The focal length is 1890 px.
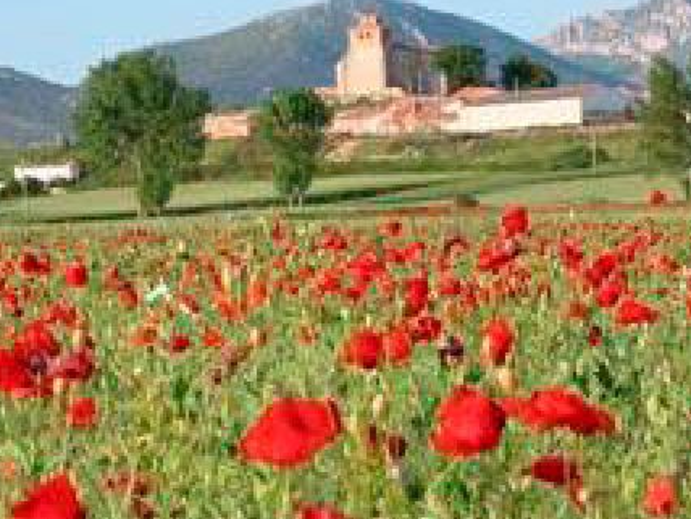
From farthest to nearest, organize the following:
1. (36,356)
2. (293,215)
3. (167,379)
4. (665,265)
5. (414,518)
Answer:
(293,215), (665,265), (167,379), (36,356), (414,518)

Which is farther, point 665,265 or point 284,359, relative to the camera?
point 665,265

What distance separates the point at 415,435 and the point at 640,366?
191 centimetres

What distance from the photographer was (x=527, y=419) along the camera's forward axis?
11.5 ft

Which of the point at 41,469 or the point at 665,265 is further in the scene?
the point at 665,265

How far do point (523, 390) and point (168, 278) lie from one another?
25.6 ft

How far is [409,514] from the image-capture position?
14.6 feet

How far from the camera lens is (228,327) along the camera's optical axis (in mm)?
9302

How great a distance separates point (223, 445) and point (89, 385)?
176cm

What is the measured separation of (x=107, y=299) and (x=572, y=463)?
326 inches

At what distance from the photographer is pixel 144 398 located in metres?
6.36

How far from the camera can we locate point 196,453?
19.6ft

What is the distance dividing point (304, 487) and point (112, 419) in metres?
1.93

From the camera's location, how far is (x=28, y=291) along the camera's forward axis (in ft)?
37.2

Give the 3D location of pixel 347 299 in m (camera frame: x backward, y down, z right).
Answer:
(-10.09, 0.22, 0.01)

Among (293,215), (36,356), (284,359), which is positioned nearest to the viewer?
(36,356)

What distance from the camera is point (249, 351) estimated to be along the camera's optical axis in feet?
23.0

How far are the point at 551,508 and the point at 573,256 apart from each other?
184 inches

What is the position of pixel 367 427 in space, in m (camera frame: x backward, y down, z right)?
(-4.43, 0.39, 0.05)

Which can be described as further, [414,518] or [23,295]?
[23,295]

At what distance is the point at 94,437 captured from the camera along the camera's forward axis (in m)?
6.49

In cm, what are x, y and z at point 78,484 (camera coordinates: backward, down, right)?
(-523, 62, -74)

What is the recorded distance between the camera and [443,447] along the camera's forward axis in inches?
133
